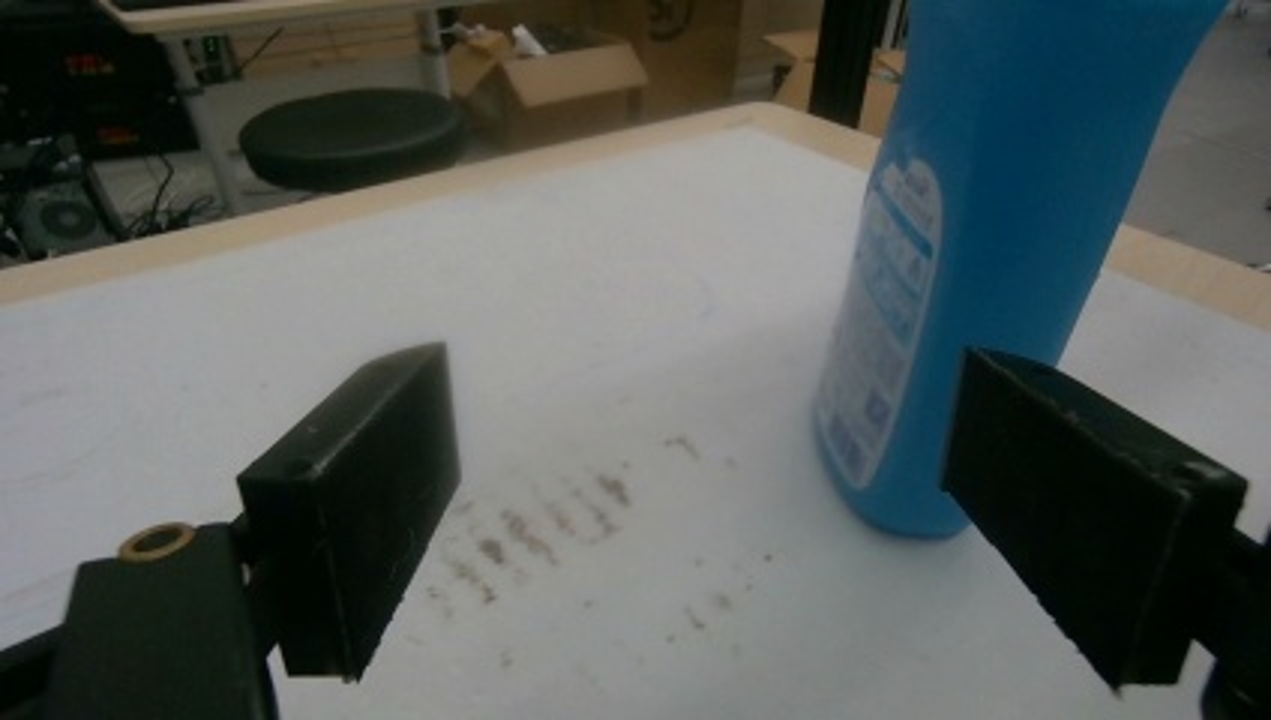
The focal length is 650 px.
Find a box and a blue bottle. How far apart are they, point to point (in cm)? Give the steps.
Box: pixel (562, 97), depth ≈ 216.6 cm
Blue bottle: pixel (1038, 76), depth ≈ 12.8 cm
Gap in the image plane ≈ 88.4 cm
Depth gap = 216.6 − 12.8 = 203.8 cm
Straight-line distance = √(gap in the image plane² + depth gap²) = √(88.4² + 203.8²) = 222.1 cm
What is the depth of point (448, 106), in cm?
104.6
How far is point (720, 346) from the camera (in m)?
0.29
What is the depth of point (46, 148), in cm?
124.4
